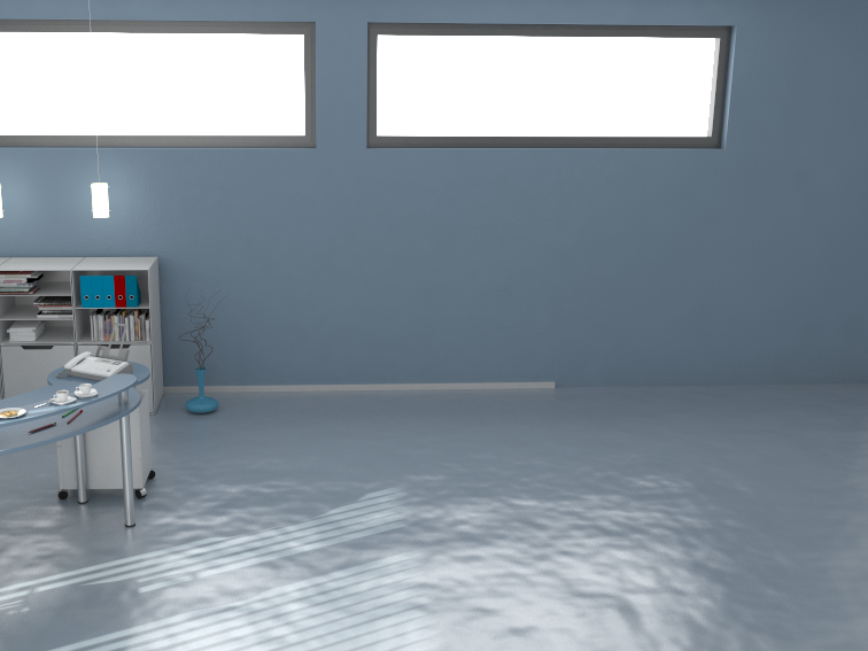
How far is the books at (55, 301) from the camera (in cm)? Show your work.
Opposite edges: (34, 302), (72, 302)
Actual size ≈ 29.4 cm
Apparent size = 72 − 34 = 38 px
Focal length ≈ 1020 px
Depth = focal length × actual size ÷ apparent size = 1020 × 29.4 ÷ 38 = 789.2 cm
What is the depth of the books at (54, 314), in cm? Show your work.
Opposite edges: (37, 314), (73, 314)
Actual size ≈ 27.4 cm
Apparent size = 73 − 37 = 36 px
Depth = focal length × actual size ÷ apparent size = 1020 × 27.4 ÷ 36 = 776.3 cm
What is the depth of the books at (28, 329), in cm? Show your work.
Opposite edges: (7, 330), (44, 330)
Actual size ≈ 28.4 cm
Apparent size = 44 − 7 = 37 px
Depth = focal length × actual size ÷ apparent size = 1020 × 28.4 ÷ 37 = 782.9 cm
